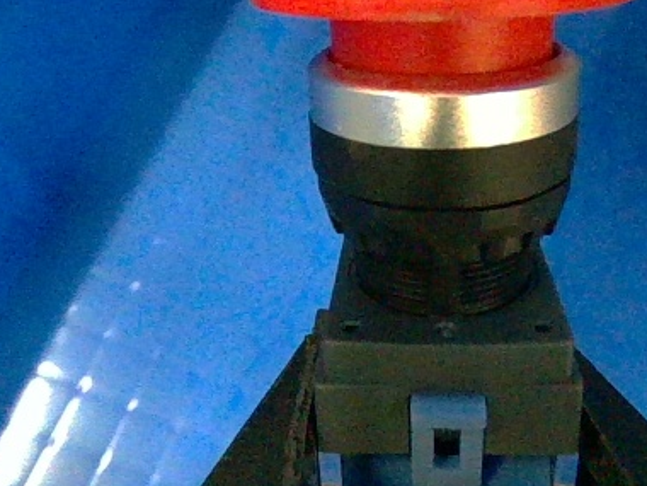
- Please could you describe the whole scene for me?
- A push-button assembly fills the right-centre of the view, with a red cap at the top, a shiny silver ring, a black threaded collar and a grey block below. Behind it is a blue surface with bright reflections at the lower left. Dark shapes are visible on either side of the block near the bottom edge.
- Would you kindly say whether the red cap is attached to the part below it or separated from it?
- Attached to it
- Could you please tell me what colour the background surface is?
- The background surface is blue.
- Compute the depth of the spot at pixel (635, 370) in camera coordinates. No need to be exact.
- 32 cm
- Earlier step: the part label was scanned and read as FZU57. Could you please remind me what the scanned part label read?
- FZU57
